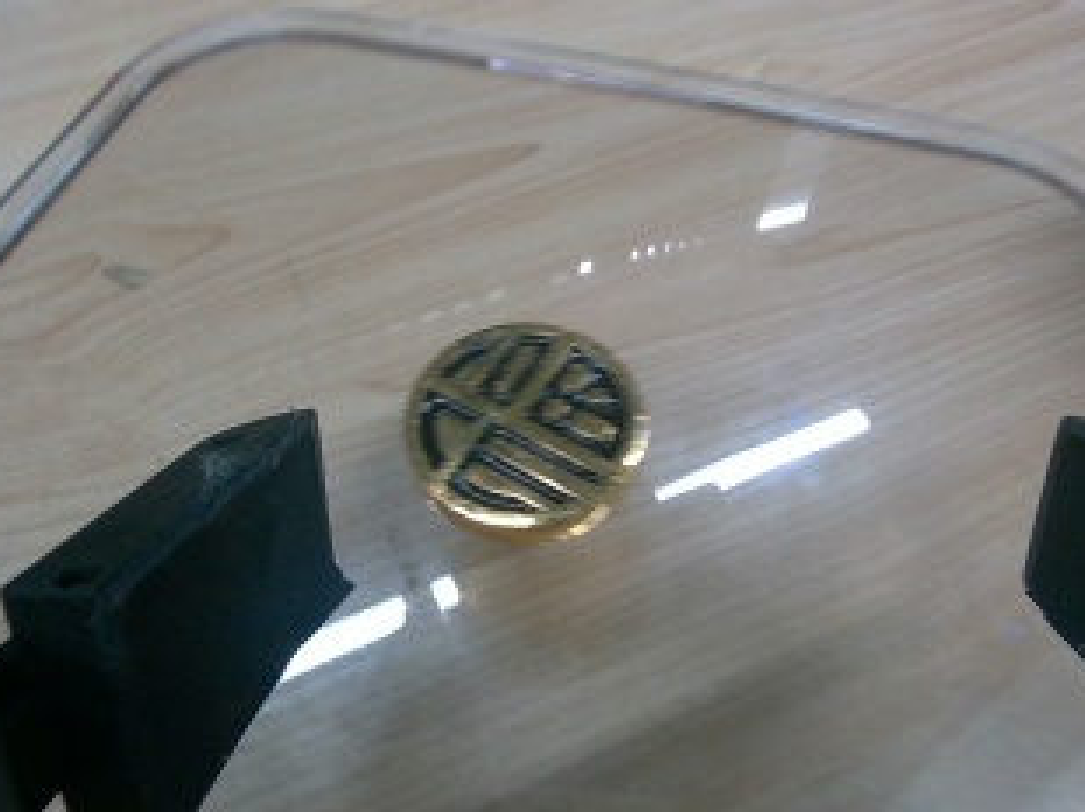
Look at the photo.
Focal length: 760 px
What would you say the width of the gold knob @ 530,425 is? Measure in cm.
3 centimeters
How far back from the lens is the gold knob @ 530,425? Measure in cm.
10 centimeters
